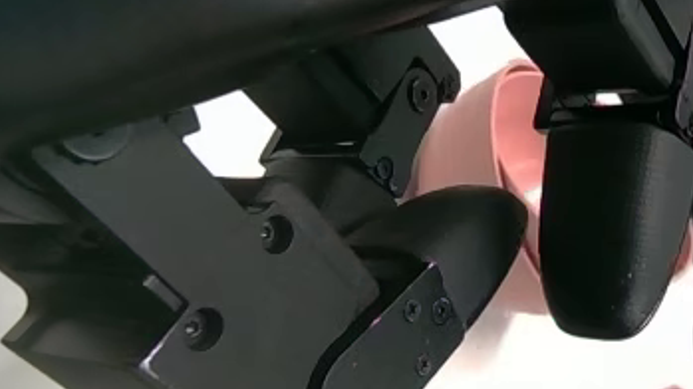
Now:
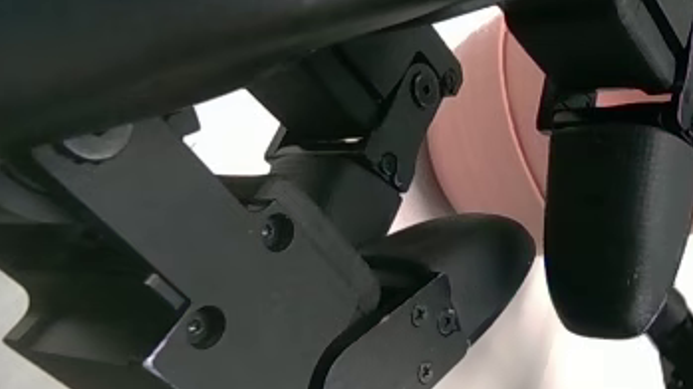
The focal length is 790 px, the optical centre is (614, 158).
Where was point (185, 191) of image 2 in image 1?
on the gripper
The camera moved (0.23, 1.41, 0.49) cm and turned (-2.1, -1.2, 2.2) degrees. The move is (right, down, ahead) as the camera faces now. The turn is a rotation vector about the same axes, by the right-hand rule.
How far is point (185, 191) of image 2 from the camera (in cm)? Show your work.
Same point in image 1: it moves with the camera, so can't triangulate
Depth by eye ≈ 7.6 cm
